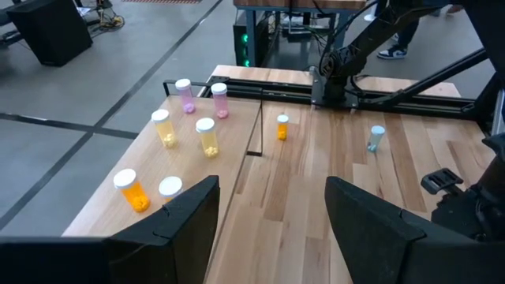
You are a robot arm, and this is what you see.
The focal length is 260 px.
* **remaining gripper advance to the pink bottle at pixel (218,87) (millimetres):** 346
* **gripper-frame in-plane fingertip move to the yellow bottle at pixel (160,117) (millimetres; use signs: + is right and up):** (-152, -38)
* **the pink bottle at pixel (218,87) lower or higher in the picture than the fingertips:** higher
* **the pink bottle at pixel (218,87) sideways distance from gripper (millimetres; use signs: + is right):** -73
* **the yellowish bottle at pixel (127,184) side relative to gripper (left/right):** left
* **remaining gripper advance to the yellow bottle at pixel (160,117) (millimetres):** 278
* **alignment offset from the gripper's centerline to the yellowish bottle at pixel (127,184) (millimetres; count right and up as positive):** (-159, -91)
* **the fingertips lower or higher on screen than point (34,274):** higher
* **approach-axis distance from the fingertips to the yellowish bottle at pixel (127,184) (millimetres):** 167
